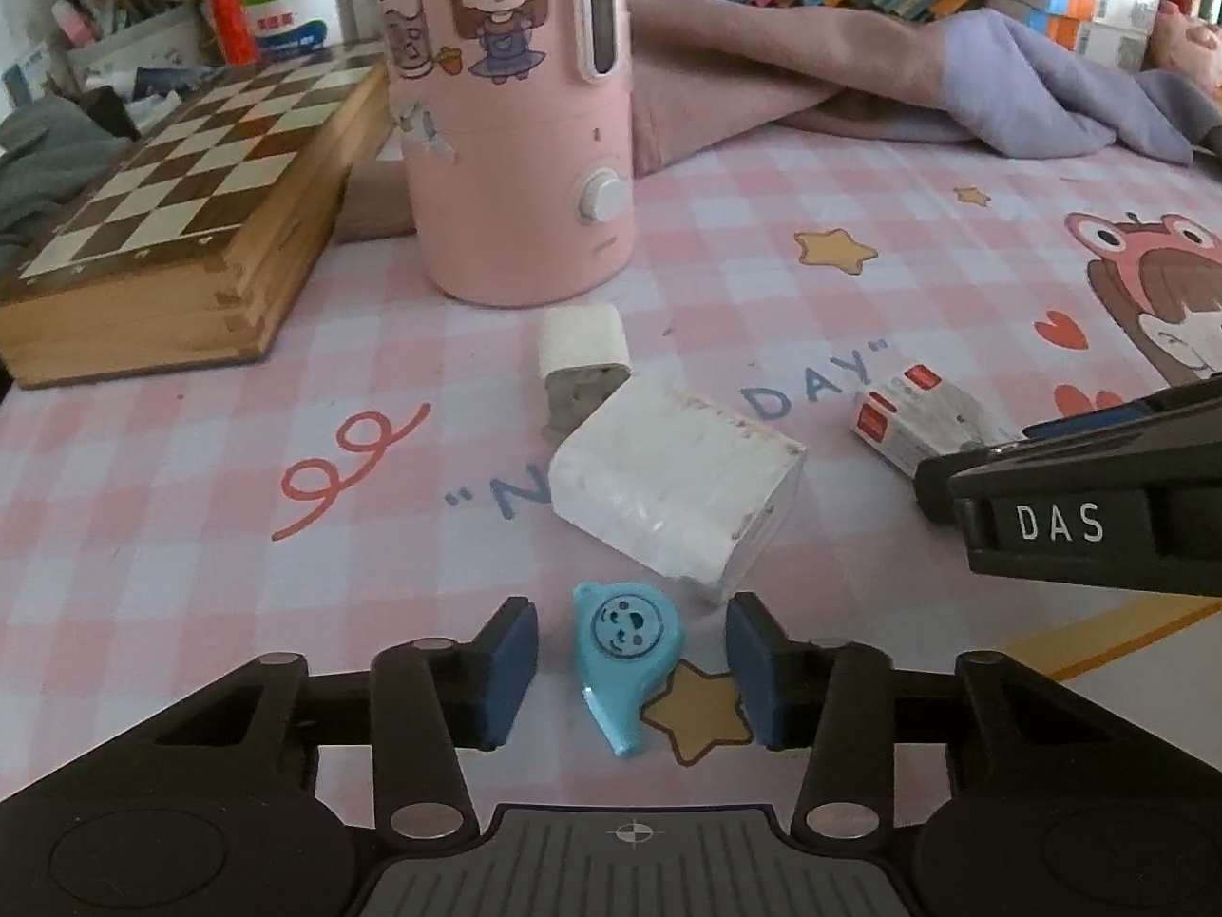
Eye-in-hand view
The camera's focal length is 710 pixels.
What horizontal direction, left or right, takes the small white plug at <582, 355> to the wooden chess box at <189, 194> in this picture?
A. right B. left
B.
Where the wooden chess box at <189, 194> is the reference, is the light blue whistle-shaped toy at <624, 646> right or left of it in the photo?
A. left B. right
B.
So to get the light blue whistle-shaped toy at <624, 646> to the wooden chess box at <189, 194>, are we moving it closer to the camera or farther from the camera?
A. closer B. farther
B.
which way does the small white plug at <582, 355> move in the image to get to the wooden chess box at <189, 194>, up or down?
A. down B. up
B.
Which way, left or right, should the large white charger at <683, 489> be dragged across the image to reach the wooden chess box at <189, 194>?
A. left B. right
A.
